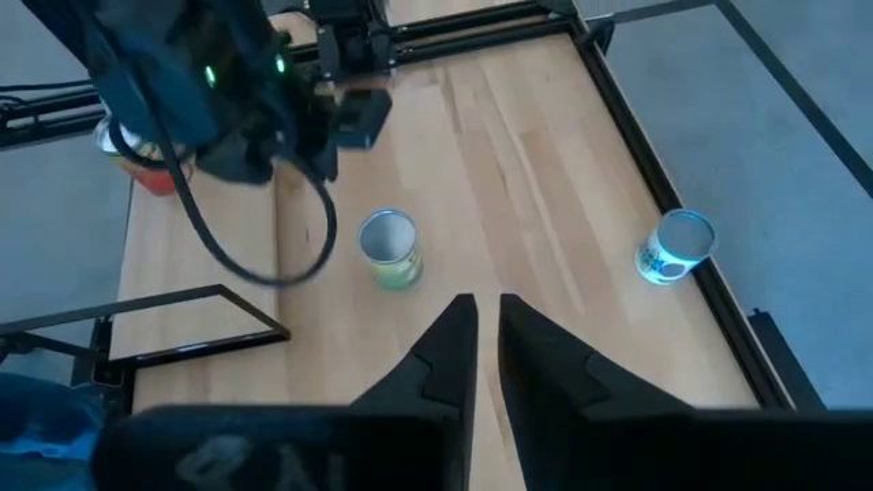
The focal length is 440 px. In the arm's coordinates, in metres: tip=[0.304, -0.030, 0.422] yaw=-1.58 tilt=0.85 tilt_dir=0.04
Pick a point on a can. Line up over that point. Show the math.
Can: at (386, 232)
Spot straight below the gripper: (469, 442)
Offset right in the picture ≈ -0.088 m
Offset up in the picture ≈ 0.213 m
Picture right, in the arm's axes = (cos(yaw), sin(yaw)) = (cos(-1.58), sin(-1.58)) = (-0.009, -1.000)
Picture up, in the arm's axes = (-sin(yaw), cos(yaw)) = (1.000, -0.009)
Move = offset right × picture right + offset up × picture up = -0.088 × (-0.009, -1.000) + 0.213 × (1.000, -0.009) = (0.214, 0.086) m
Goal = tip + move = (0.304, -0.030) + (0.214, 0.086) = (0.518, 0.056) m
Length of the move = √(0.214² + 0.086²) = 0.231 m
Lined up before the move (within 0.02 m)? 0.231 ≥ 0.02, so no
